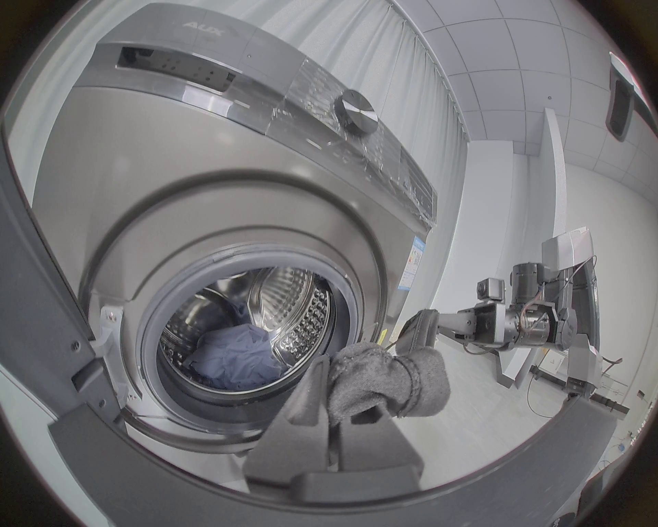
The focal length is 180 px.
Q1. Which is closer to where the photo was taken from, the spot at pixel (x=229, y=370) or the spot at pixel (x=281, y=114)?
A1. the spot at pixel (x=281, y=114)

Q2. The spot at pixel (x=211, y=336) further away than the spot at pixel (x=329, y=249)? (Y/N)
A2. Y

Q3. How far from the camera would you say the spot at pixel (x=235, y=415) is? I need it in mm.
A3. about 229 millimetres

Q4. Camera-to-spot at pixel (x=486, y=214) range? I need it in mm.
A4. about 1781 millimetres

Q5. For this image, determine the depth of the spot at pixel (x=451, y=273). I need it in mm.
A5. about 2035 millimetres

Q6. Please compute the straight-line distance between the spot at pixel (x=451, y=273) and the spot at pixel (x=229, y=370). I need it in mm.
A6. about 2497 millimetres

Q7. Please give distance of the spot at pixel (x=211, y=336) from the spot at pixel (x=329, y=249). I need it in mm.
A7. about 418 millimetres

